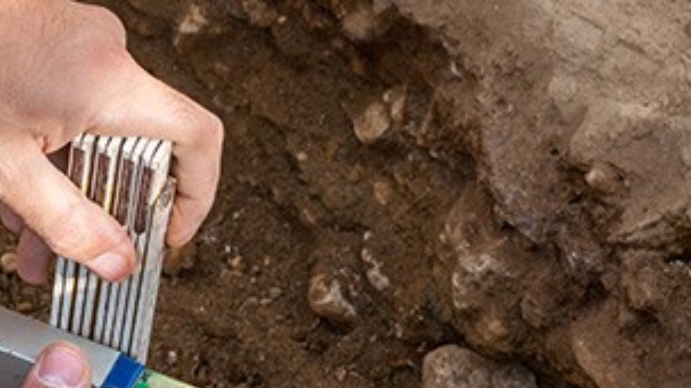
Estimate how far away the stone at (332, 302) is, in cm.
311.3
